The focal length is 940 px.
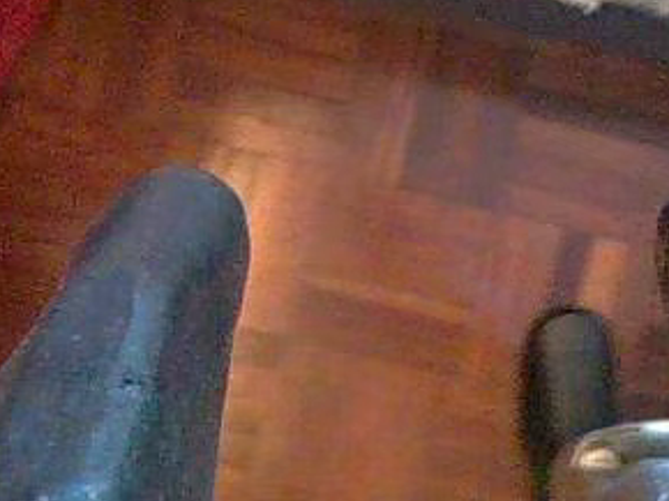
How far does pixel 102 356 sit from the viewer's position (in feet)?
0.22

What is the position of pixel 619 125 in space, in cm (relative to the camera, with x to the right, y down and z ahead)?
(20.8, -9.2, 67.0)

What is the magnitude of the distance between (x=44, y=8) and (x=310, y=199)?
0.24m

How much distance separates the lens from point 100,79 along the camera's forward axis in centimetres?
68.6

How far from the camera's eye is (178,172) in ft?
0.33

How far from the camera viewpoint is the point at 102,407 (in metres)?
0.06

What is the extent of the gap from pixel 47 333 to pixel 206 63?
0.63m

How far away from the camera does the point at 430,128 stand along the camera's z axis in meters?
0.68

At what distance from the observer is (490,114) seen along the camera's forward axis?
2.215 ft

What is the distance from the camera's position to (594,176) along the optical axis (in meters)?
0.67

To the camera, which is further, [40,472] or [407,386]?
[407,386]

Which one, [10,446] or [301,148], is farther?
[301,148]

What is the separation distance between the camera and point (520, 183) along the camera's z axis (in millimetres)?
678

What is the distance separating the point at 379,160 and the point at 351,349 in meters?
0.14

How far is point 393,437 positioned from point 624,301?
0.20m

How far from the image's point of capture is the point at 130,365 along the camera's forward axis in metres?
0.07

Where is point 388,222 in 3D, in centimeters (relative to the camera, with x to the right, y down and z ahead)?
(3.8, -2.1, 68.4)

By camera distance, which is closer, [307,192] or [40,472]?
[40,472]

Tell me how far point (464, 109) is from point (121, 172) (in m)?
0.26

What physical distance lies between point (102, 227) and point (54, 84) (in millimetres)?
639

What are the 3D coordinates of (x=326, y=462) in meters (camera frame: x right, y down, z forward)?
(-0.007, 0.152, 0.695)
